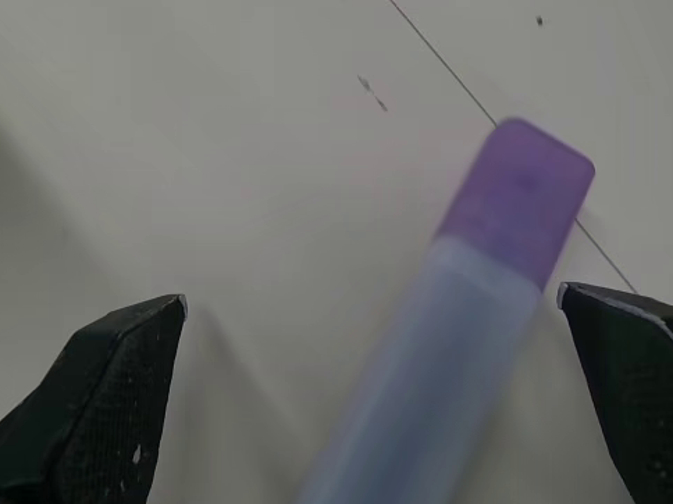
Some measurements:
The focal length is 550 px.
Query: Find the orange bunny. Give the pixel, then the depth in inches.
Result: There isn't an orange bunny in this view.
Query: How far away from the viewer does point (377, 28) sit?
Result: Close to 5.8in.
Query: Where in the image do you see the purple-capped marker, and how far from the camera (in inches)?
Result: (441, 336), 4.0in
